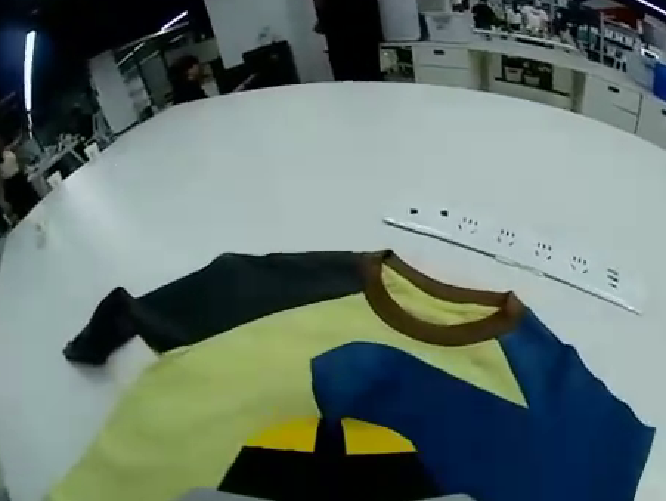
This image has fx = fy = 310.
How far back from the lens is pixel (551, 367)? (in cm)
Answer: 17.5
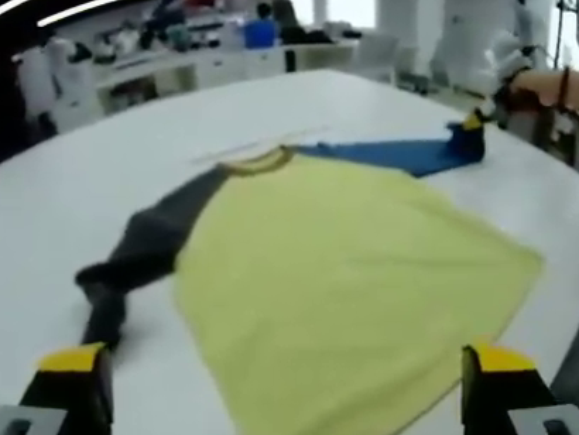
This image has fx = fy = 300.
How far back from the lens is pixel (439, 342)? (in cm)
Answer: 21.2
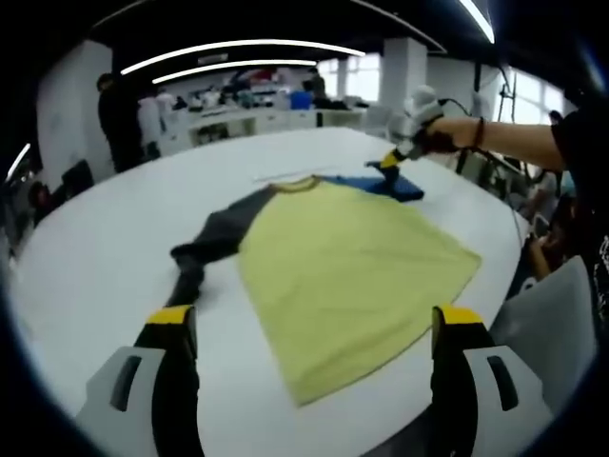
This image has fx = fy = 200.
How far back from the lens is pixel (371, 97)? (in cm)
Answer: 424.7
